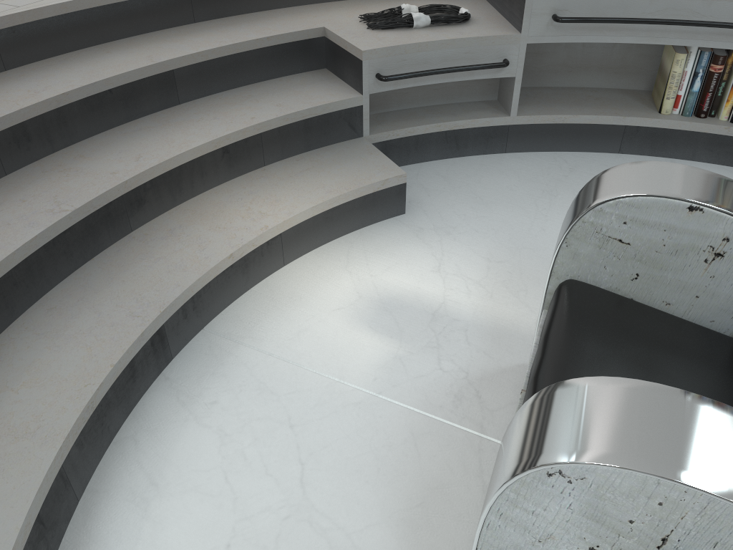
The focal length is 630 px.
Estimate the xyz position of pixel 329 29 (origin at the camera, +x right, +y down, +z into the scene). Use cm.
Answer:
(-15, -92, 257)

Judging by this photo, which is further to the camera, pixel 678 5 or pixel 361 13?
pixel 361 13

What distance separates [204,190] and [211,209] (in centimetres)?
12

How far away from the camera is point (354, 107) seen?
246 cm

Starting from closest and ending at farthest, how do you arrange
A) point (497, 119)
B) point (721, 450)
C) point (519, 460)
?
point (721, 450) → point (519, 460) → point (497, 119)

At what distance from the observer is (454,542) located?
4.41ft

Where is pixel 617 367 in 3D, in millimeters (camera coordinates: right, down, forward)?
(463, 206, 1171)

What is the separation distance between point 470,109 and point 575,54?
0.59 metres

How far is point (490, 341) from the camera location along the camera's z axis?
1.84 metres

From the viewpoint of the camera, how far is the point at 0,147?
1.91 metres

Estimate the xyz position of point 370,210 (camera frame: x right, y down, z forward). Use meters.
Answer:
(0.01, -0.17, 2.31)

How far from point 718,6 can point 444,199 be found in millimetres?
1252

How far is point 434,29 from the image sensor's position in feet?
8.42

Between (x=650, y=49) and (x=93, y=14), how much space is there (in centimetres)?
233

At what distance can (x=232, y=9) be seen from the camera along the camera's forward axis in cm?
272

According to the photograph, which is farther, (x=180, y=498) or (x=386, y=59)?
(x=386, y=59)

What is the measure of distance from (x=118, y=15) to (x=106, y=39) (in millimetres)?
104

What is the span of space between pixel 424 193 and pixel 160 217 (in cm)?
102

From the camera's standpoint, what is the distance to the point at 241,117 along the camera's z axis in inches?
90.2

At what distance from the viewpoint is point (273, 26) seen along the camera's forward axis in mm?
2613

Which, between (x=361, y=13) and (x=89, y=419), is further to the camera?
(x=361, y=13)

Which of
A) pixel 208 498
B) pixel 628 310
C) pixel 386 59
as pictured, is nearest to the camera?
pixel 628 310

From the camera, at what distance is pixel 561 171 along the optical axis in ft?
8.76
